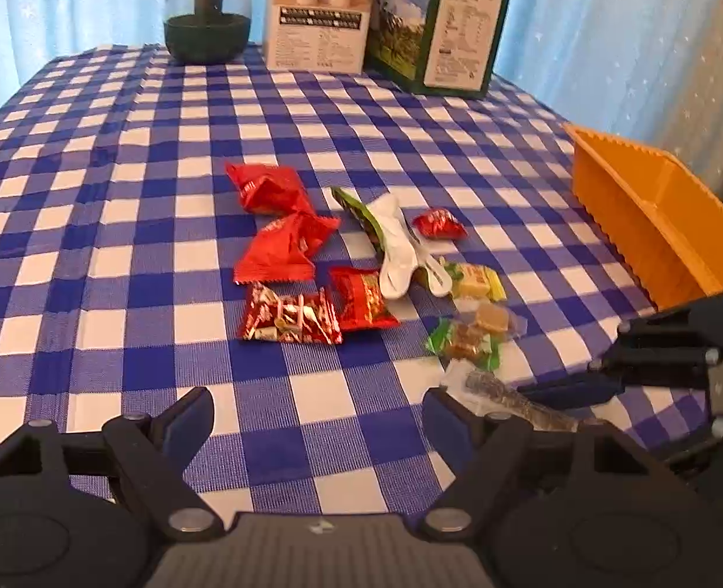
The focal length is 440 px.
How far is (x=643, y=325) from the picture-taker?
194mm

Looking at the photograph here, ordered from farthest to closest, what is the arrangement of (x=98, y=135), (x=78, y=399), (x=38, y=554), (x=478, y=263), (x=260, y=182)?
(x=98, y=135), (x=478, y=263), (x=260, y=182), (x=78, y=399), (x=38, y=554)

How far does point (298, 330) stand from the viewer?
0.23 m

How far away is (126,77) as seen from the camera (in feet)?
1.51

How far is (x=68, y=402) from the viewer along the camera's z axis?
17.7cm

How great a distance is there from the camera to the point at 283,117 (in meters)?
0.42

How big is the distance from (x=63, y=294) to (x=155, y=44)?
0.58 metres

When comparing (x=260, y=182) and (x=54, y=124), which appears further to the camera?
(x=54, y=124)

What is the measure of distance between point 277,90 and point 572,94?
76.0cm

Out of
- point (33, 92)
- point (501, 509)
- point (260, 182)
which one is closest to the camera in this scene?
point (501, 509)

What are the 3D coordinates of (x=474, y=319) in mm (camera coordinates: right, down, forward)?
(69, 16, 262)

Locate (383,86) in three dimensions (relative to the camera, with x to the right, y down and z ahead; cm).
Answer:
(3.4, -27.9, 54.7)

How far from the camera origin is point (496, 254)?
325 mm

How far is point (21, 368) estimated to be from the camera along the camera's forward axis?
0.18 meters

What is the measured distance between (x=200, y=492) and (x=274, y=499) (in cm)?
3.2

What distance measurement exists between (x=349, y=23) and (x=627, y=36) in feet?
2.34

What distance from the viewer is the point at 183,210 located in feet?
0.96

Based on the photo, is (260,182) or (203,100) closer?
(260,182)

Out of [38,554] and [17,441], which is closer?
[38,554]

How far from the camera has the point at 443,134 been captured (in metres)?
0.46

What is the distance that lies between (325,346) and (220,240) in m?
0.11

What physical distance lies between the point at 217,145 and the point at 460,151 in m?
0.24

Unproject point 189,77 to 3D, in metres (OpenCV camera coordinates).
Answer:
(-0.216, -0.280, 0.484)
